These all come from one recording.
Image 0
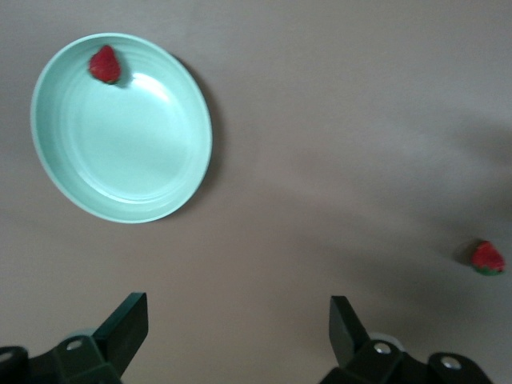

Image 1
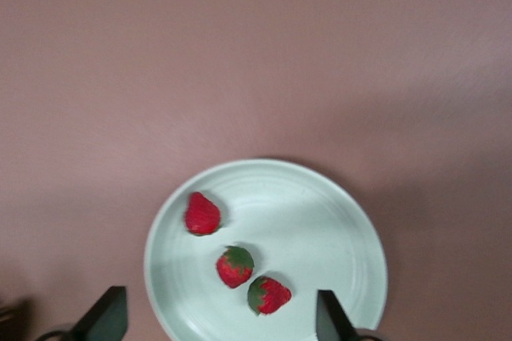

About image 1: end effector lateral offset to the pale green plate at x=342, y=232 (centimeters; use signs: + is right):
9.2
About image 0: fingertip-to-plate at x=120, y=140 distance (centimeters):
27.0
